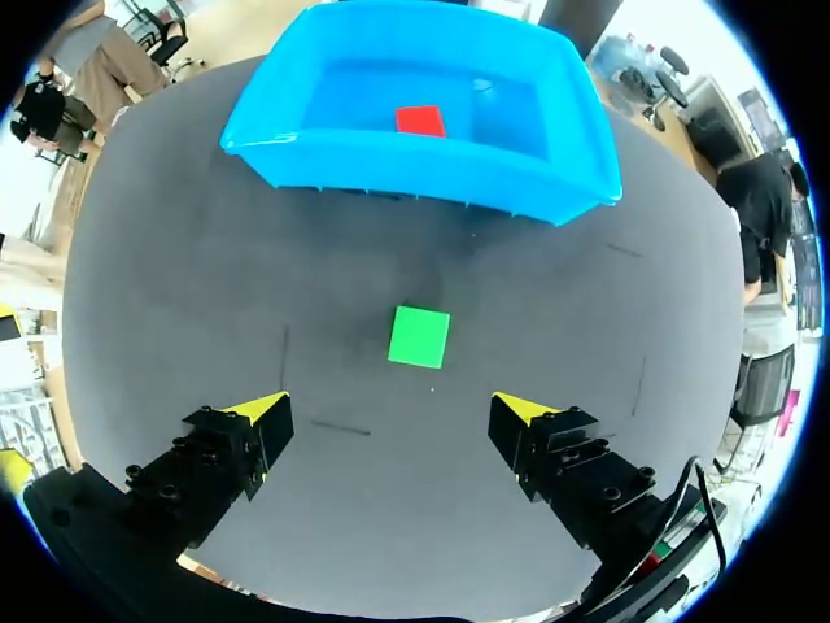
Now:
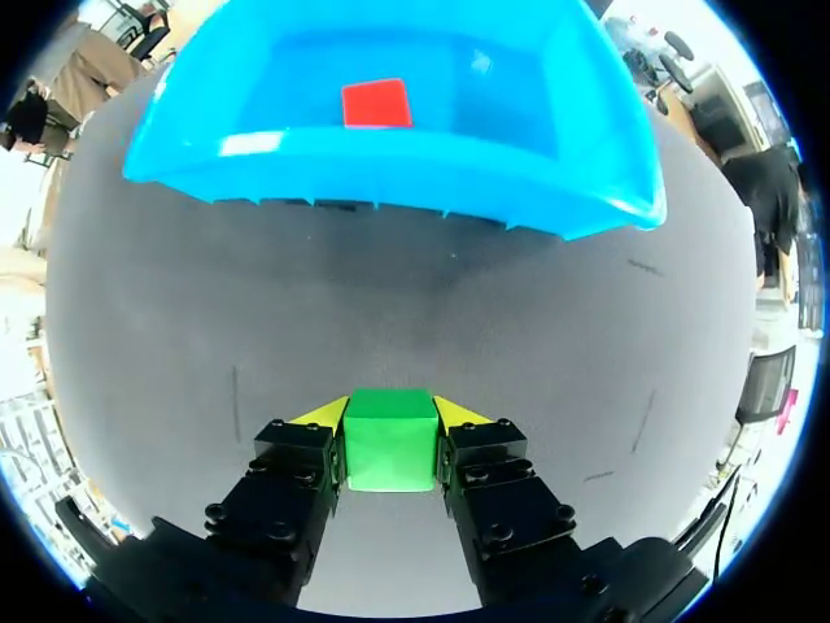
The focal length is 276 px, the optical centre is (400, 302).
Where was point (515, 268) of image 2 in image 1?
[519, 246]
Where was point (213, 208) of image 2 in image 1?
[276, 193]
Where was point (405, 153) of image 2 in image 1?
[453, 154]
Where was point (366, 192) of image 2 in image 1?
[410, 186]
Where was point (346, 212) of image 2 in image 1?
[392, 201]
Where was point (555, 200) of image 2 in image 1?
[545, 190]
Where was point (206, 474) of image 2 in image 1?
hidden
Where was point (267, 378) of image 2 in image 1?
[318, 333]
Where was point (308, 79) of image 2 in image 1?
[356, 96]
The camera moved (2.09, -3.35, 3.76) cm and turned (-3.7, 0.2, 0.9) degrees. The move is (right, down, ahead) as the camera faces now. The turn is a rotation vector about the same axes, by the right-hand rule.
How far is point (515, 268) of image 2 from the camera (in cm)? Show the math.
Match in image 1: (519, 246)
Lens distortion: too large to triangulate
Depth ≈ 13.6 cm
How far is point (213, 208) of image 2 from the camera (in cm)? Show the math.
Match in image 1: (276, 193)
Lens distortion: too large to triangulate
Depth ≈ 13.6 cm
